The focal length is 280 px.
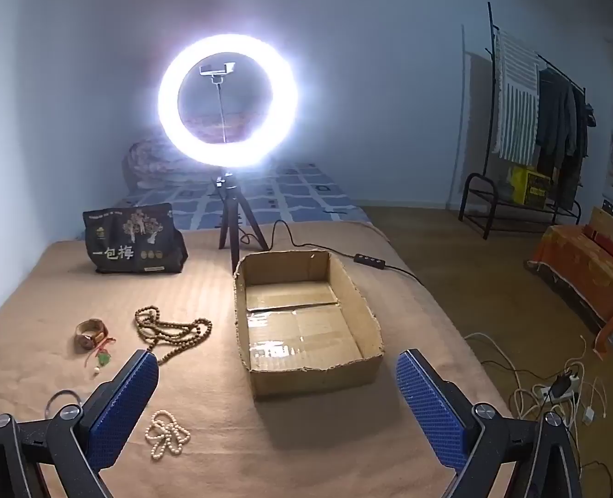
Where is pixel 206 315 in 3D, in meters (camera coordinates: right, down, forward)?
(-0.165, 0.111, 0.441)

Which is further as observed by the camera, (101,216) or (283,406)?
(101,216)

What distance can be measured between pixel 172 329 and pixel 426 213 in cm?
198.7

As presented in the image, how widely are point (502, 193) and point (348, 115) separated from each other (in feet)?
3.930

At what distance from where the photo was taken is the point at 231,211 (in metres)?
0.554

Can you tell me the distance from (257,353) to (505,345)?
3.073 feet

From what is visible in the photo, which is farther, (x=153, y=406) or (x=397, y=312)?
(x=397, y=312)

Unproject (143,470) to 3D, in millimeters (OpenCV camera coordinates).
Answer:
(-170, 238, 197)

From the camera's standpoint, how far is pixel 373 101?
5.479ft

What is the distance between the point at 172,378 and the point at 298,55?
1.794 meters

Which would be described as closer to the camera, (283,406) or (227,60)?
(283,406)

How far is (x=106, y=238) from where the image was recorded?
1.677 ft

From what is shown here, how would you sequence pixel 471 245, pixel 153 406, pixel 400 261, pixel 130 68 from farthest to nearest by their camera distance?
pixel 471 245
pixel 130 68
pixel 400 261
pixel 153 406

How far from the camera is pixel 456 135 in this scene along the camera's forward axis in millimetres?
1854

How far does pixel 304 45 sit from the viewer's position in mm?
1433

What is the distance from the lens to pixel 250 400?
306 millimetres

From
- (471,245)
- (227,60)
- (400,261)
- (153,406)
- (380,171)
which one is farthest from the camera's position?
(380,171)

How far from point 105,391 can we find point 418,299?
528 millimetres

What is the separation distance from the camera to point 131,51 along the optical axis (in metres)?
1.010

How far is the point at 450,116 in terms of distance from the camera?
1.776 meters

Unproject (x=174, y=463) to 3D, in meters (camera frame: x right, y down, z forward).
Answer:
(-0.137, 0.230, 0.215)

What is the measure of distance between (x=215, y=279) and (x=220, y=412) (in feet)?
0.981

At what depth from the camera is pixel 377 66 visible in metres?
1.559
